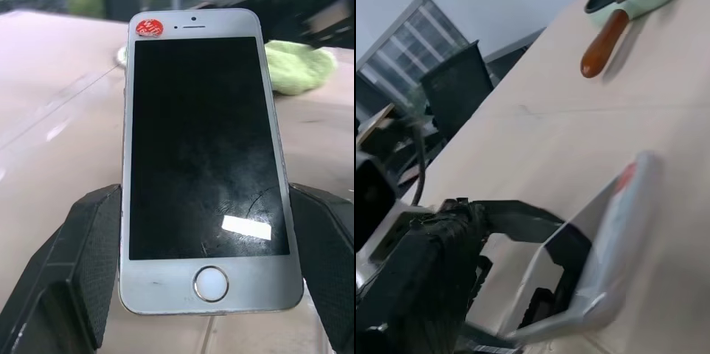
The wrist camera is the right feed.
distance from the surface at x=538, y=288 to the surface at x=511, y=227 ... 50 mm
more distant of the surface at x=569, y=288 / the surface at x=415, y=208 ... the surface at x=415, y=208
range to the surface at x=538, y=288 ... 163 mm
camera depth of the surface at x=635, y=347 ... 195 mm
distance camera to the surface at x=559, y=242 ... 169 mm
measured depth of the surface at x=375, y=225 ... 185 mm
